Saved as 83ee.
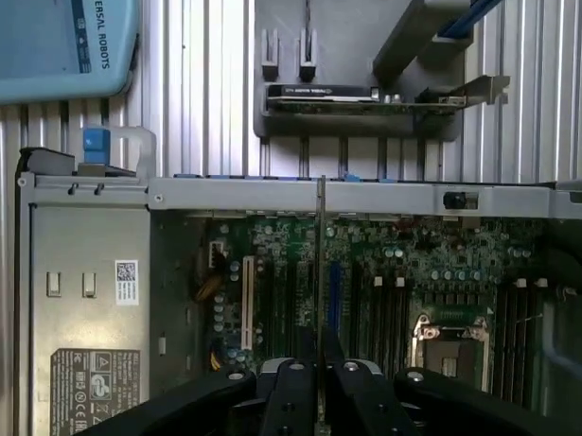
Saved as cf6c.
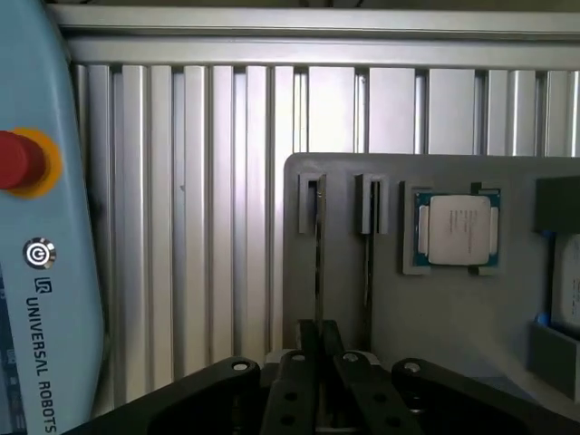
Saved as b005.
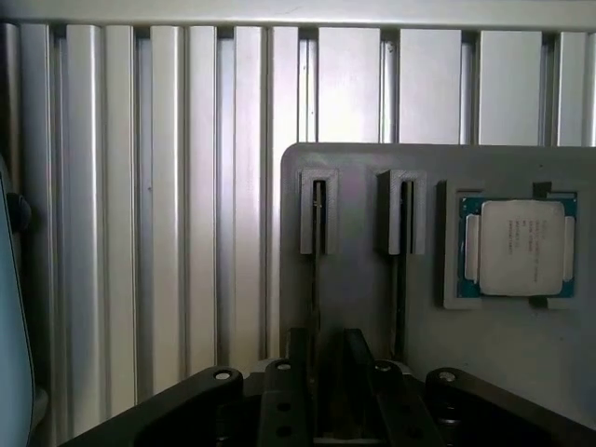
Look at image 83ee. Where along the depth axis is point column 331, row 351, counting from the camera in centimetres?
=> 12.6 cm.
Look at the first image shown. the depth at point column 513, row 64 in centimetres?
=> 38.5 cm.
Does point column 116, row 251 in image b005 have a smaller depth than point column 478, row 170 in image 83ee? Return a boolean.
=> True
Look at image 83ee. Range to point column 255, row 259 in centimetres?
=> 34.5 cm.
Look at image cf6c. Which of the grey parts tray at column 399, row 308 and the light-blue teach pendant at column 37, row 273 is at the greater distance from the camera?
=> The grey parts tray.
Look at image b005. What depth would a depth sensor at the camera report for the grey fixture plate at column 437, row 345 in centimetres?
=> 17.4 cm.
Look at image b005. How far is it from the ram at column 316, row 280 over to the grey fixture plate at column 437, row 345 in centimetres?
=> 7.0 cm.
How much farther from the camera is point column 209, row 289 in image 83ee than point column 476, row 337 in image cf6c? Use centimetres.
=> 5.7 cm.
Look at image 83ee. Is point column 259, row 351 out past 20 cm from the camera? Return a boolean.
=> True
